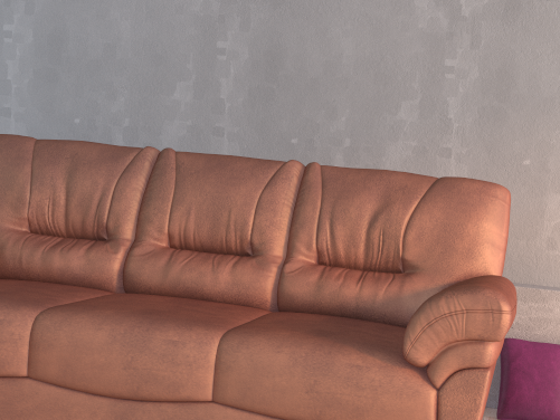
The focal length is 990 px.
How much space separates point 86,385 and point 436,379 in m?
1.00

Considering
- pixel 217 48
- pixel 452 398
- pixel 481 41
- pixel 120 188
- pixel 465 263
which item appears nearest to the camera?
pixel 452 398

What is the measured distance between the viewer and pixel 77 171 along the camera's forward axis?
146 inches

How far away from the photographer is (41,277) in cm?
359

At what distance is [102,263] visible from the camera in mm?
3538

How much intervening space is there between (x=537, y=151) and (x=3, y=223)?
2207mm

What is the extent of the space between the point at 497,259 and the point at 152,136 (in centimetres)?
198

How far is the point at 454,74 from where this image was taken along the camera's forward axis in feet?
14.3

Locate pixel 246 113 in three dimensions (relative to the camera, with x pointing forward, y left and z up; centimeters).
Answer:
(460, 15, 44)

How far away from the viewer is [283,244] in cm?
349

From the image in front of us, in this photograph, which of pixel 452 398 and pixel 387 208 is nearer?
pixel 452 398

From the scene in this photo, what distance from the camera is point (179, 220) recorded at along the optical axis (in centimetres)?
357

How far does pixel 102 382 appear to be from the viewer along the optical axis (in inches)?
113

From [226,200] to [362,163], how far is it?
1089 millimetres

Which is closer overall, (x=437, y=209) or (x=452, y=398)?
(x=452, y=398)

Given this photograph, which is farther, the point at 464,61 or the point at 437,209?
the point at 464,61

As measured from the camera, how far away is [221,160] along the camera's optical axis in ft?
12.0

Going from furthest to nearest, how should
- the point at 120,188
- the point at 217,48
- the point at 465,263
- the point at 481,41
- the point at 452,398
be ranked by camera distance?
1. the point at 217,48
2. the point at 481,41
3. the point at 120,188
4. the point at 465,263
5. the point at 452,398

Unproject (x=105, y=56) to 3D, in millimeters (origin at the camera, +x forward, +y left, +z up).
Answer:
(4767, 804, 713)

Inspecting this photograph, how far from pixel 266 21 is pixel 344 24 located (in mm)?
361

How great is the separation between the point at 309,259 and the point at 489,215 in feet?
2.11

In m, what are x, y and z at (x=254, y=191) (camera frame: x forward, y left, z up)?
(3.55, 0.09, 0.06)

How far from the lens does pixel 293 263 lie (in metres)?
3.43
